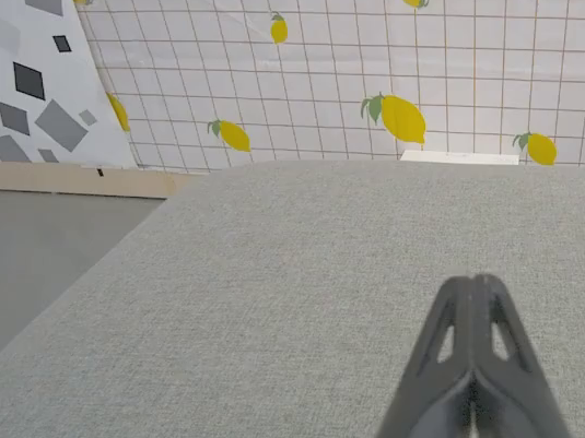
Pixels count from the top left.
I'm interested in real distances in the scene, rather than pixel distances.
The distance separating the spot at pixel (66, 391) and the spot at pixel (518, 232) is roughly 28.3 centimetres.
Comparing how far the spot at pixel (126, 9) and the spot at pixel (119, 148) are from the camera, the nearer is the spot at pixel (126, 9).
Looking through the camera, the spot at pixel (423, 189) is about 42.5 centimetres away.
The spot at pixel (68, 373) appears at a camera distance of 33.4 centimetres.
The distance from the camera to the spot at pixel (41, 120) exceeds that to the spot at pixel (66, 391) by 96.4 centimetres.
